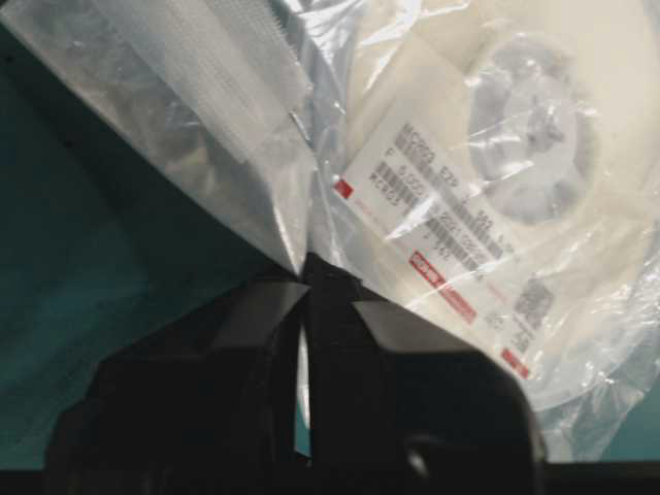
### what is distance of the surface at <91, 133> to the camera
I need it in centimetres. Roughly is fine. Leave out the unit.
15

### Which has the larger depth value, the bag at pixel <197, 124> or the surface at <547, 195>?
surface at <547, 195>

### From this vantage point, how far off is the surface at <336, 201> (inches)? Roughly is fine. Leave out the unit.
7

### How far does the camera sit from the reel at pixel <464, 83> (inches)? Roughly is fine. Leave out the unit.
8

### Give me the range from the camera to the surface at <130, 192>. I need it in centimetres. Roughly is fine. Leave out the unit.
15

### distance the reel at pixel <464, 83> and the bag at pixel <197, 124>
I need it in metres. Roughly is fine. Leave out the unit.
0.08

